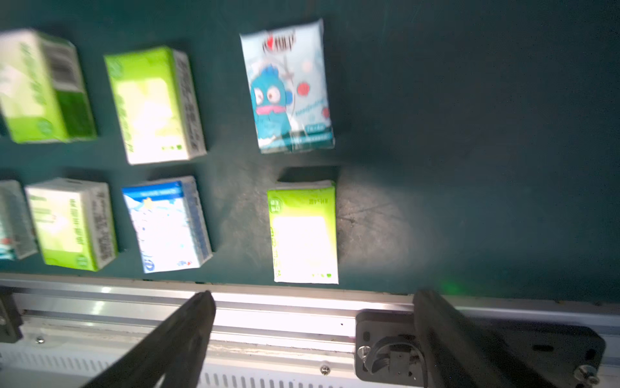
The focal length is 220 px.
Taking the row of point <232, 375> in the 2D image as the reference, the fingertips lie above it.
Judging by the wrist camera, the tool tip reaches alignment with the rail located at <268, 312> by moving down.
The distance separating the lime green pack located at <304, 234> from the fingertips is 7.3 cm.
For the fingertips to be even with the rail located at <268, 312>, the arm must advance 7.9 cm.
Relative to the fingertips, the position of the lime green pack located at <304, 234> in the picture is higher.
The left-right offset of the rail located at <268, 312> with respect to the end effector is 4.3 cm left.
